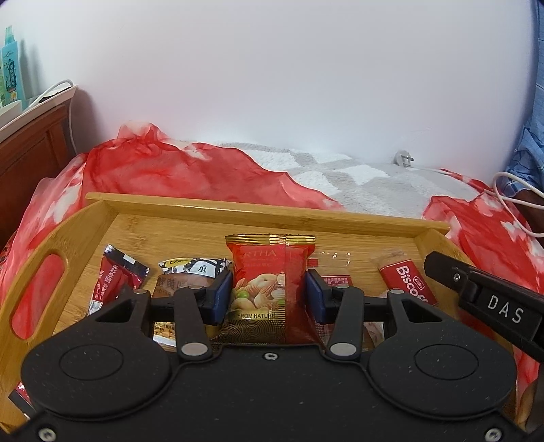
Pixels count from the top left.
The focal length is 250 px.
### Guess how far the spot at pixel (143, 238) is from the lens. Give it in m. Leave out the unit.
0.204

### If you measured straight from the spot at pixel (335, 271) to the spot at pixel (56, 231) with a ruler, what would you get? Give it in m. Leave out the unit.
0.240

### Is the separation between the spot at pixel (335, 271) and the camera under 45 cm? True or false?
true

